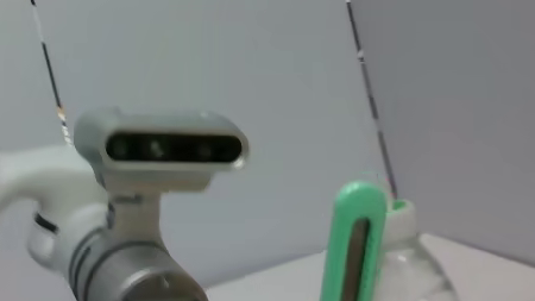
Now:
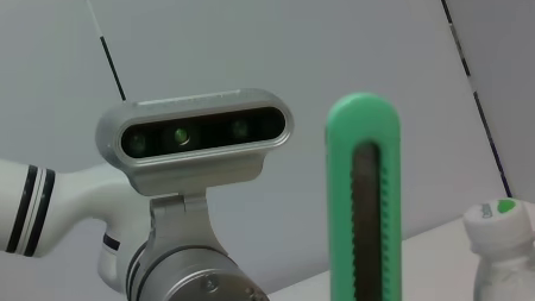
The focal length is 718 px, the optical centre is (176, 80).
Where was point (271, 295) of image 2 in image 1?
hidden
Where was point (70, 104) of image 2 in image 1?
[3, 100]
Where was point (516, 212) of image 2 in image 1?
[407, 211]
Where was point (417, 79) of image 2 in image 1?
[329, 112]
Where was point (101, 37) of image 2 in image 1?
[42, 42]
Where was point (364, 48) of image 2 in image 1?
[284, 78]
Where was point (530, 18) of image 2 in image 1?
[432, 66]
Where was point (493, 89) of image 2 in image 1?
[394, 128]
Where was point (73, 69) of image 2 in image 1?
[10, 67]
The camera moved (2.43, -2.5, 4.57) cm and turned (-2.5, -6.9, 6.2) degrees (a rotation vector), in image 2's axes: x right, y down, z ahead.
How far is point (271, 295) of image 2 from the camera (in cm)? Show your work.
Match in image 1: hidden, so can't triangulate
Depth: about 84.9 cm
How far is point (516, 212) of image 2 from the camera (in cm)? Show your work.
Match in image 1: (407, 211)
Lens distortion: small
With the camera's turn undone = (407, 211) rotated by (2.5, 6.9, -6.2) degrees = (517, 153)
Parallax in y = 153 - 212 = -59 px
Pixels from centre = 153 - 80 = 73 px
Depth = (focal length * move down - pixels from centre * move ahead) / parallax = (718 * (-2.5) - 73 * 4.57) / (-59) = (-1795 - 333.61) / (-59) = -2128.61 / (-59) = 36.1 cm
